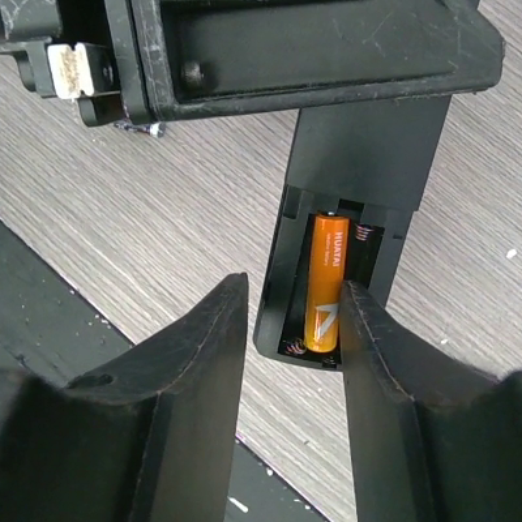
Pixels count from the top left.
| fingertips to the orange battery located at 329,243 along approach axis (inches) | 0.2 |
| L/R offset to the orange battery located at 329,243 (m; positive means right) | 0.011 |
